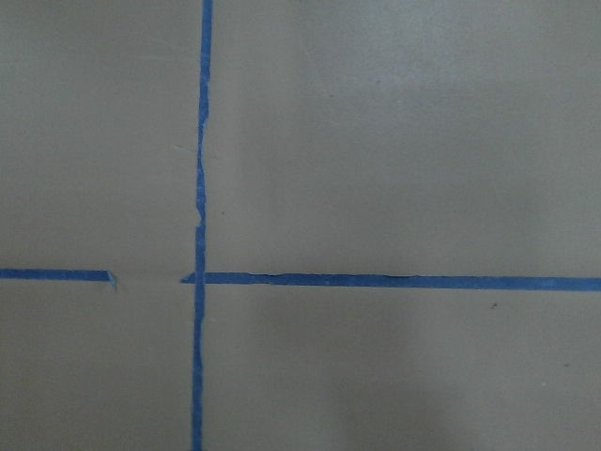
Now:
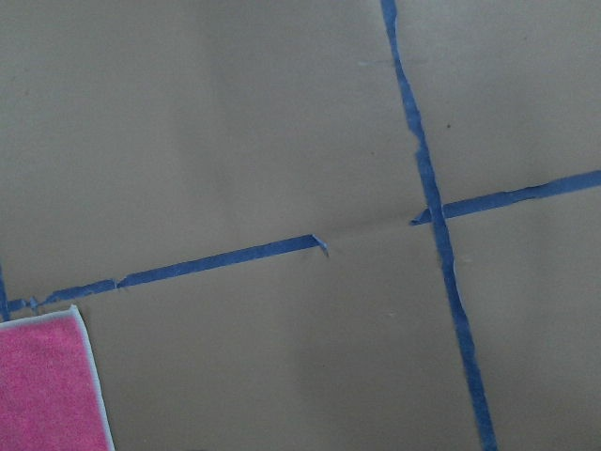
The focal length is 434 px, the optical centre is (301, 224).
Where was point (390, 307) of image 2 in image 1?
[151, 343]
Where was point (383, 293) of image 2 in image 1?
[148, 331]
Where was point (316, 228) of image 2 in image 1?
[113, 267]
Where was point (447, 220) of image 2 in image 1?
[206, 285]
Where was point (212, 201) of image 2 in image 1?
[42, 225]
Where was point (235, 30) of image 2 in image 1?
[91, 94]
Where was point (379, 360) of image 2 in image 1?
[134, 383]
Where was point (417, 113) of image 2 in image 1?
[204, 196]
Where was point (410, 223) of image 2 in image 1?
[180, 280]
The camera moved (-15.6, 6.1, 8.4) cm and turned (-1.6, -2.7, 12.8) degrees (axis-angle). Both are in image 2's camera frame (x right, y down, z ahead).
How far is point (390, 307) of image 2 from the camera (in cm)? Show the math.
Match in image 1: (151, 343)
Lens distortion: small
Corrected for the turn = (151, 343) rotated by (1.6, 2.7, -12.8) degrees = (202, 356)
Shift in x = 202 - 390 = -188 px
Pixels from centre = 202 - 301 = -99 px
Depth = (focal length × move right - pixels from centre × move ahead) / shift = (434 × (-15.6) - (-99) × 8.4) / (-188) = (-6770.4 - (-831.6)) / (-188) = -5938.8 / (-188) = 31.6 cm
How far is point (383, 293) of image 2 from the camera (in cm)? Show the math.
Match in image 1: (148, 331)
Lens distortion: small
Corrected for the turn = (148, 331) rotated by (1.6, 2.7, -12.8) degrees = (197, 345)
Shift in x = 197 - 383 = -186 px
Pixels from centre = 197 - 301 = -104 px
Depth = (focal length × move right - pixels from centre × move ahead) / shift = (434 × (-15.6) - (-104) × 8.4) / (-186) = (-6770.4 - (-873.6)) / (-186) = -5896.8 / (-186) = 31.7 cm
